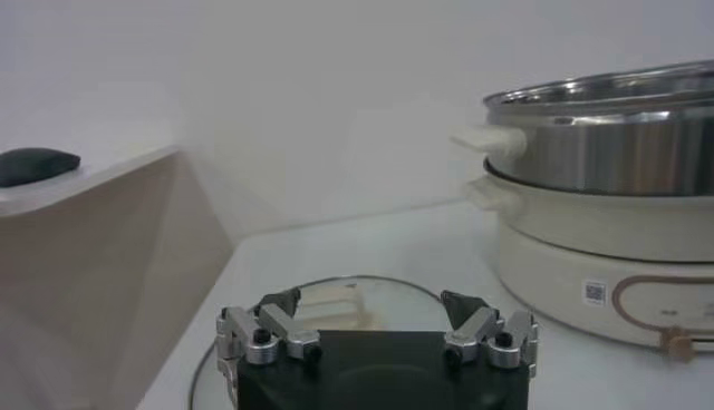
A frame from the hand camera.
What is the distance between the camera and point <415, 242>? A rough figure will do.
Answer:
The range from the camera to point <415, 242> is 57 cm.
Give the depth of point <616, 259> relative to the camera. A rough figure will do.
Answer:
The z-distance from the camera to point <616, 259> is 30 cm.
the depth at point <623, 228>? A rough figure will do.
Answer:
Point <623, 228> has a depth from the camera of 29 cm.
